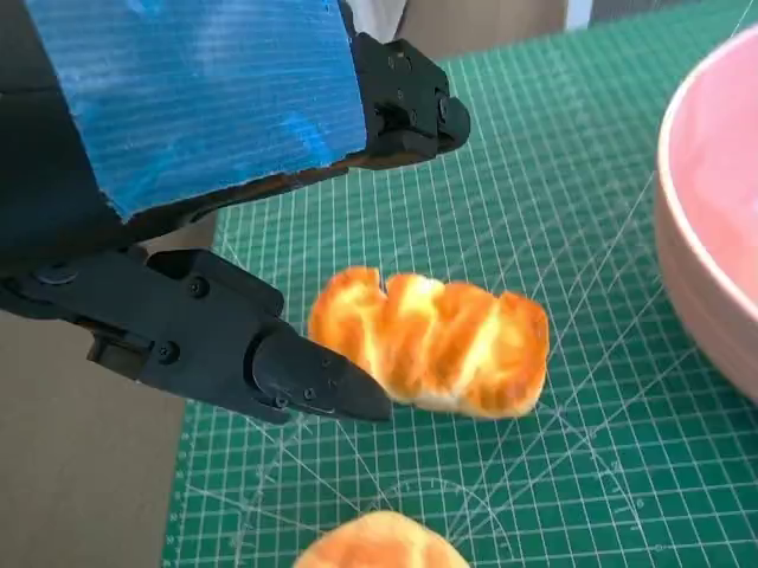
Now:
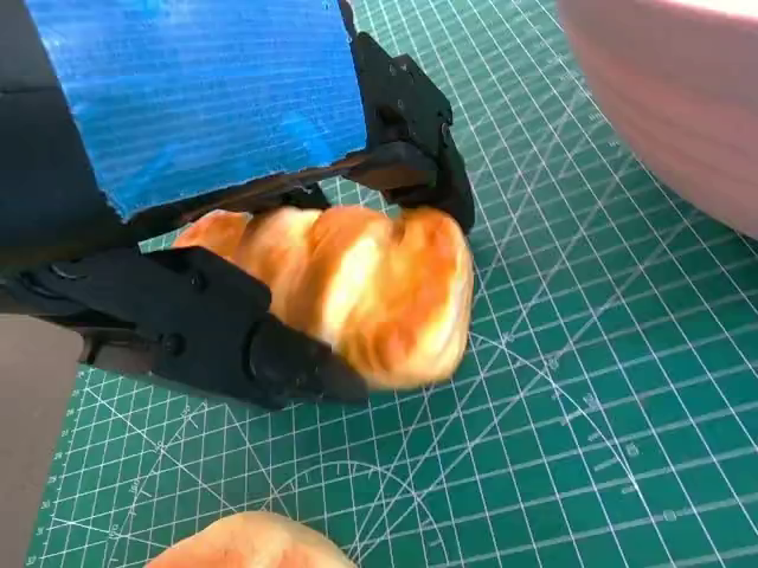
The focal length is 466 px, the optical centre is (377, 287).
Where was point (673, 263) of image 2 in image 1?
[680, 378]
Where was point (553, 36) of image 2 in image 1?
[613, 160]
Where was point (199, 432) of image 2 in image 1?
[314, 437]
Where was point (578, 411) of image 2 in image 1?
[607, 471]
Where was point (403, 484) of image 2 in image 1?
[481, 502]
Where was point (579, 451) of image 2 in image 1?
[605, 498]
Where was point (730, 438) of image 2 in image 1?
[701, 505]
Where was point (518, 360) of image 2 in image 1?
[568, 427]
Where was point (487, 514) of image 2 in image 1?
[541, 530]
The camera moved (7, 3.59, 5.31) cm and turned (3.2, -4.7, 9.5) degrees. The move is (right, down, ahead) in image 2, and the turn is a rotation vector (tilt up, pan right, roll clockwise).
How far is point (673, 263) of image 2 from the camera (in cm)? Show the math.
In image 1: (680, 378)
Lens distortion: small
Without the rotation = (680, 378) rotated by (-3.2, 4.7, -9.5) degrees = (755, 353)
Parallax in y = 353 - 263 = 90 px
Pixels from centre = 353 - 287 = 66 px
Depth = (focal length * move down - pixels from centre * move ahead) / parallax = (466 * 3.59 - 66 * 5.31) / 90 = (1672.94 - 350.46) / 90 = 1322.48 / 90 = 14.7 cm
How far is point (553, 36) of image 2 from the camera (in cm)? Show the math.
In image 1: (613, 160)
Lens distortion: small
Without the rotation = (613, 160) rotated by (-3.2, 4.7, -9.5) degrees = (635, 141)
Parallax in y = 141 - 36 = 105 px
Pixels from centre = 141 - 287 = -146 px
Depth = (focal length * move down - pixels from centre * move ahead) / parallax = (466 * 3.59 - (-146) * 5.31) / 105 = (1672.94 - (-775.26)) / 105 = 2448.2 / 105 = 23.3 cm
